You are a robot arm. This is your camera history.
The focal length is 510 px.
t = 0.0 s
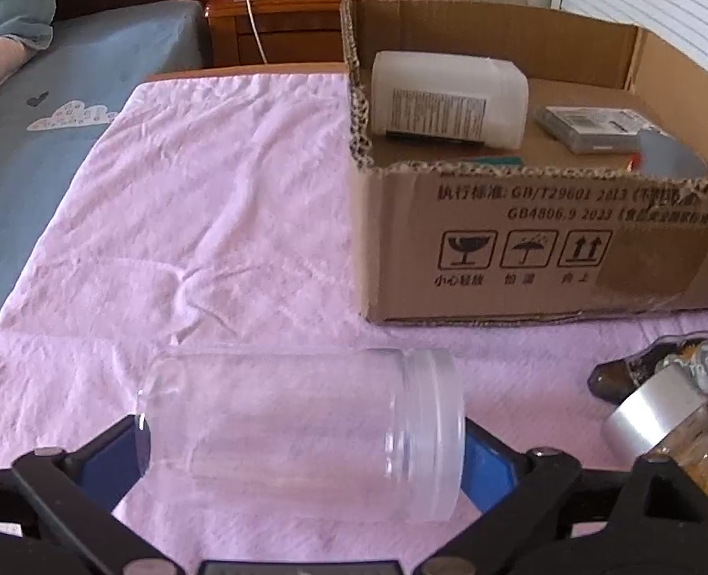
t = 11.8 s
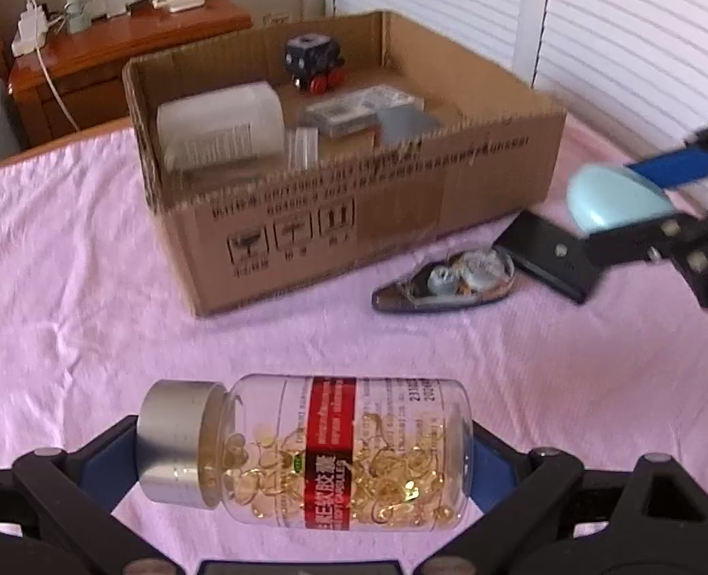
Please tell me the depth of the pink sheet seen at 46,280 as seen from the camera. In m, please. roughly 0.284 metres
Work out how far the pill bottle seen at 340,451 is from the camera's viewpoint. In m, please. roughly 0.118 metres
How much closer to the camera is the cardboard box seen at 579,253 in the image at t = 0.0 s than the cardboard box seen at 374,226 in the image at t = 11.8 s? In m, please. 0.096 metres
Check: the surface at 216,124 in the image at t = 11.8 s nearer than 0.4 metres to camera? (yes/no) yes
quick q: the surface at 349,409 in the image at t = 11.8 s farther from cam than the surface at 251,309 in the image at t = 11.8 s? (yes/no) no
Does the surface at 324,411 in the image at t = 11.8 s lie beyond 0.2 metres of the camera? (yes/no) no
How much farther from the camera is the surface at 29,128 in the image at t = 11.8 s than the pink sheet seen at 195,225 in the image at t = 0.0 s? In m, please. 0.517 metres
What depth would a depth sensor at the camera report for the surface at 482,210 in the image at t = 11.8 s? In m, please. roughly 0.307 metres
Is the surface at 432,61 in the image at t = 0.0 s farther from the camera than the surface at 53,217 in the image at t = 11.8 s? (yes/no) no
